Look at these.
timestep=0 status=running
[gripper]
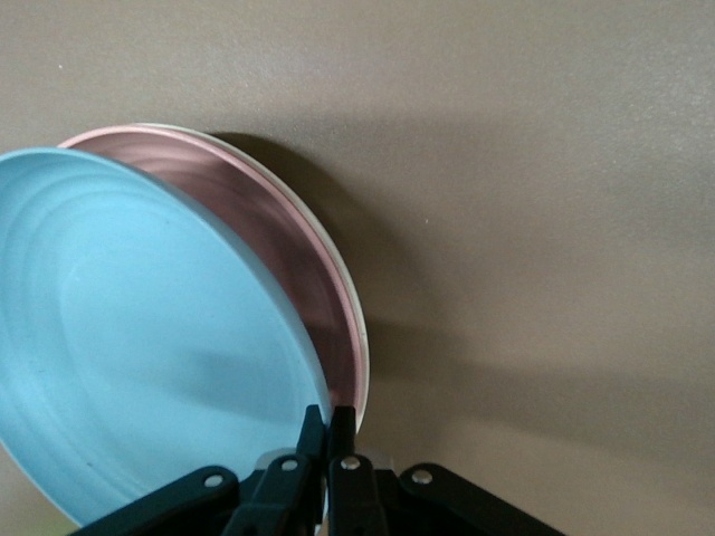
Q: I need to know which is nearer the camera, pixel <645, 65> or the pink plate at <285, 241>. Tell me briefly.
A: Pixel <645, 65>, it seems.
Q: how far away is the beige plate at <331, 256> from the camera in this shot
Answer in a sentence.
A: It's 181 millimetres away.
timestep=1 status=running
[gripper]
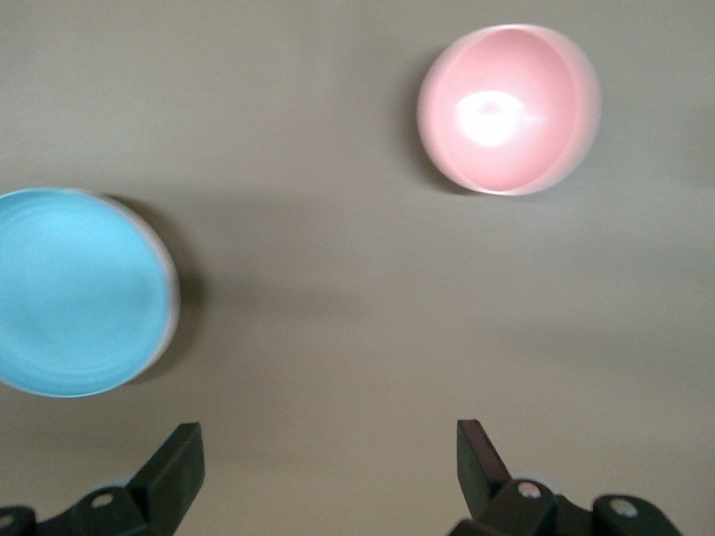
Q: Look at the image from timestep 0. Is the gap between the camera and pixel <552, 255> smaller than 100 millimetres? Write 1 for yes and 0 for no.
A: 0
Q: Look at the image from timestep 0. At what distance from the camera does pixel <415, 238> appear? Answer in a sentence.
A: It's about 189 millimetres away.
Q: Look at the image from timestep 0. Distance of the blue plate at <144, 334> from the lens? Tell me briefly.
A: Roughly 185 millimetres from the viewpoint.
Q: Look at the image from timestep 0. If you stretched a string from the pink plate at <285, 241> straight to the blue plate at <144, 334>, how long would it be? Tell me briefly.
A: Straight line: 72 millimetres.
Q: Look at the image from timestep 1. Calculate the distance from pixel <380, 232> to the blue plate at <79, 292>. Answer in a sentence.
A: It's about 304 millimetres.
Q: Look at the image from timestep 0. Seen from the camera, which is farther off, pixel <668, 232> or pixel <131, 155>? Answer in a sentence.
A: The farther one is pixel <131, 155>.
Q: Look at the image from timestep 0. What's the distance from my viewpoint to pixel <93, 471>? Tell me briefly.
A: Depth: 215 millimetres.
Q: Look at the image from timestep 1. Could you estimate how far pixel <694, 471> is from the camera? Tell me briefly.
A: 470 millimetres or so.
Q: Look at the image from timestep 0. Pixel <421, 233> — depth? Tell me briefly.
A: Approximately 187 millimetres.
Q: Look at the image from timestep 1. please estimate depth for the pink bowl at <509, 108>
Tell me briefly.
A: Maybe 393 millimetres.
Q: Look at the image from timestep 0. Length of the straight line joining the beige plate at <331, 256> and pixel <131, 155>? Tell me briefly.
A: About 103 millimetres.
